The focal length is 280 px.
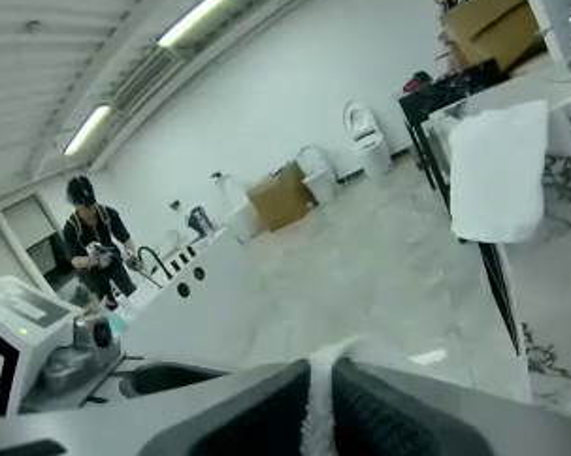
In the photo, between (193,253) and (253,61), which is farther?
(253,61)

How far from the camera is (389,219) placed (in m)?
2.205

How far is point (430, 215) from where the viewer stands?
1.848m

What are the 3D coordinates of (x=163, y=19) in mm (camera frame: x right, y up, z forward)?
(-1399, 2243, 2632)

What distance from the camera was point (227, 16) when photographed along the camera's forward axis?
10.744 ft

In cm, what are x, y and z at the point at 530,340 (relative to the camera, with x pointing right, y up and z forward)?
(50.1, -24.1, 44.3)

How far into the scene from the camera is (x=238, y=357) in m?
1.743

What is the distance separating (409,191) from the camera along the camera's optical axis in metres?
2.456

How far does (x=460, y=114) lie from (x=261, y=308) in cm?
190.1

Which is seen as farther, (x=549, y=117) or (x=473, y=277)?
(x=473, y=277)

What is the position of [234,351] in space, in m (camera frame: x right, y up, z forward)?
(-0.349, -0.817, 1.824)

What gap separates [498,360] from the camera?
741 millimetres

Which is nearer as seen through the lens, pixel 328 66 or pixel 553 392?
pixel 553 392

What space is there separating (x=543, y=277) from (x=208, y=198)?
180.98 inches

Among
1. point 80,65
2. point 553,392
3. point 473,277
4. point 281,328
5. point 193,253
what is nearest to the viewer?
point 553,392

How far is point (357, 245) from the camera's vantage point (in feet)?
7.017

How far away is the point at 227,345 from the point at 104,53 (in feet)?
10.222

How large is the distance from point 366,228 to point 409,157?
1.680 meters

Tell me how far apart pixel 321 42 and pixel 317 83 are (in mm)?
537

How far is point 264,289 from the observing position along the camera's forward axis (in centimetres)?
243.5

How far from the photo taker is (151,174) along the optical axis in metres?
4.717

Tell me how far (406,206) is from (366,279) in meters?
0.914

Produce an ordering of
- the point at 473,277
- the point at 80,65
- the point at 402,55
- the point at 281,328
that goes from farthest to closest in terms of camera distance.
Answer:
the point at 402,55 > the point at 80,65 > the point at 281,328 > the point at 473,277
